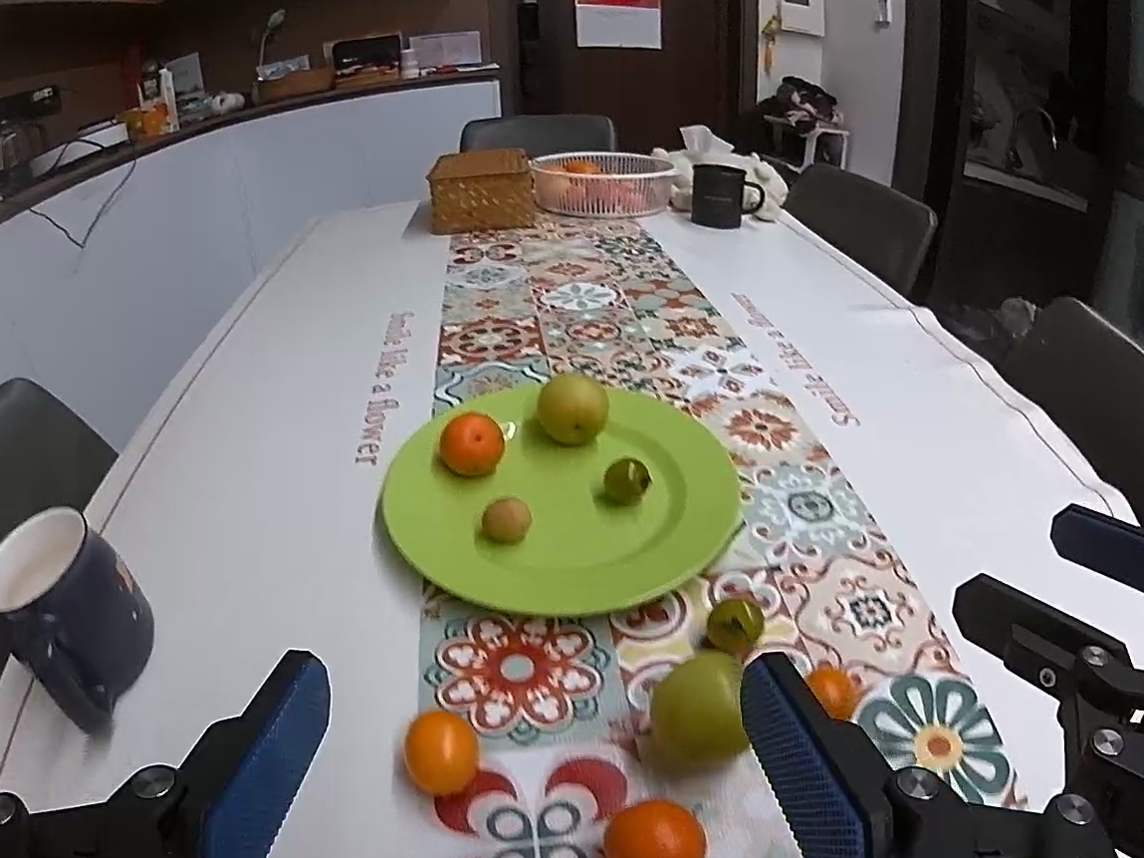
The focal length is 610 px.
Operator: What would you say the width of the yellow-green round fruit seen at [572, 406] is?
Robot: 4.9 cm
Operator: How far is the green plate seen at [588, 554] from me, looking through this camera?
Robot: 34.7 cm
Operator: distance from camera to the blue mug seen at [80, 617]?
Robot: 24.4 cm
